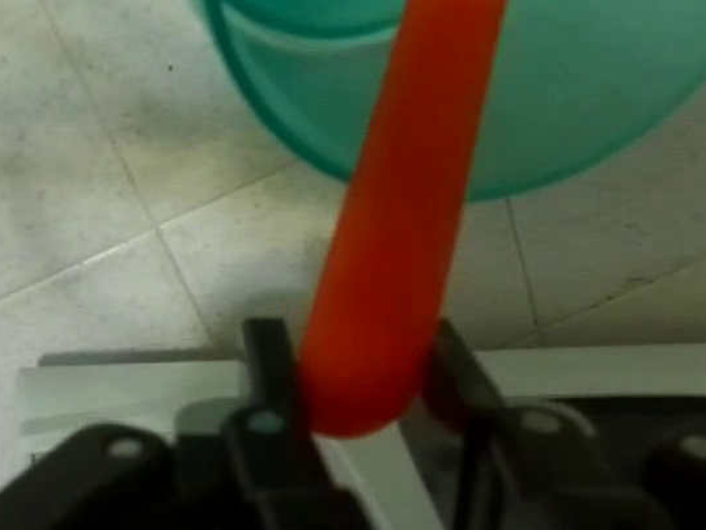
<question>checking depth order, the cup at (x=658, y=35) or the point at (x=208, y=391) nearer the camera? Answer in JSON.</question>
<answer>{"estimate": "cup at (x=658, y=35)"}</answer>
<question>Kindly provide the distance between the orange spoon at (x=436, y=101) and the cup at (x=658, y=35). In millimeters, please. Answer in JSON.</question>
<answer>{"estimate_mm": 41}</answer>
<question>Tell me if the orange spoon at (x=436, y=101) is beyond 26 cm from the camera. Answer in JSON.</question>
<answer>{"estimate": false}</answer>
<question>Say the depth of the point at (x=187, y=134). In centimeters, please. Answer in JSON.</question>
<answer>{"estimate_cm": 28.6}</answer>
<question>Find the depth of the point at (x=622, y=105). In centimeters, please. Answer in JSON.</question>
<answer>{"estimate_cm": 16.7}</answer>
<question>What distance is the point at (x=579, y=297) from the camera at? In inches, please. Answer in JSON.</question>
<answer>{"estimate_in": 14.6}</answer>
